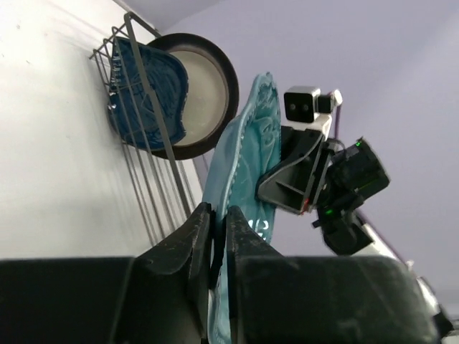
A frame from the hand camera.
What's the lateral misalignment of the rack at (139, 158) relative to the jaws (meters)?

left 0.150 m

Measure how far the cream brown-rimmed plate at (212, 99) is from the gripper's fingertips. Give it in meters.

0.372 m

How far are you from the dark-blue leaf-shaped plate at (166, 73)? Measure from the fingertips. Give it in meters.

0.375 m

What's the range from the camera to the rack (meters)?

0.477 m

